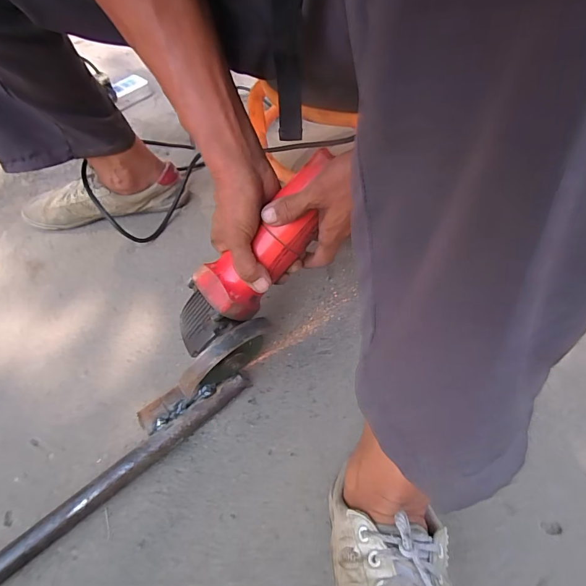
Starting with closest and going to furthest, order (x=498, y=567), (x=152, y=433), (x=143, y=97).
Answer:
(x=498, y=567) < (x=152, y=433) < (x=143, y=97)

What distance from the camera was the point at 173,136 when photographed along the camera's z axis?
0.847 m

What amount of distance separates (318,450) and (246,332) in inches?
6.10

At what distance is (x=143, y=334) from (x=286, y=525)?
11.76 inches

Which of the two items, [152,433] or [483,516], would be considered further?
[152,433]

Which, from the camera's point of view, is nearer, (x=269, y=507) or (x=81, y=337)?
(x=269, y=507)

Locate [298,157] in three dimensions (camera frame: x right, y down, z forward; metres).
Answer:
(0.012, -0.258, 0.726)

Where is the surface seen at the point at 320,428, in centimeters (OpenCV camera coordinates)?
(3.2, 15.3, 43.2)

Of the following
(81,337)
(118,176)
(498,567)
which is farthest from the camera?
(118,176)

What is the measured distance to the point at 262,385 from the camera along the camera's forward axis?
468mm

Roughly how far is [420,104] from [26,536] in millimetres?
476

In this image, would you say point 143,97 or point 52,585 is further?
point 143,97

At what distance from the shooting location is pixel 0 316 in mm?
567

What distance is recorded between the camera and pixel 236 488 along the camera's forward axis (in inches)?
15.92

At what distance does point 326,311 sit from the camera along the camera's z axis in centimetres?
51.8

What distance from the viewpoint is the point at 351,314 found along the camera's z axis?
51.6 cm

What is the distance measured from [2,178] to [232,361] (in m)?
0.701

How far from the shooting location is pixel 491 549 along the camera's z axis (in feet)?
1.167

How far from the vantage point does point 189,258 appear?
0.592 meters

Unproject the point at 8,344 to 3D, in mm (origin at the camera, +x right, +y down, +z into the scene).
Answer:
(-383, 70, 537)

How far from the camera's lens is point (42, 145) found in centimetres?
51.1

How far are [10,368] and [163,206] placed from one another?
320 mm

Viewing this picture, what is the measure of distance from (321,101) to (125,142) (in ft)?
0.951
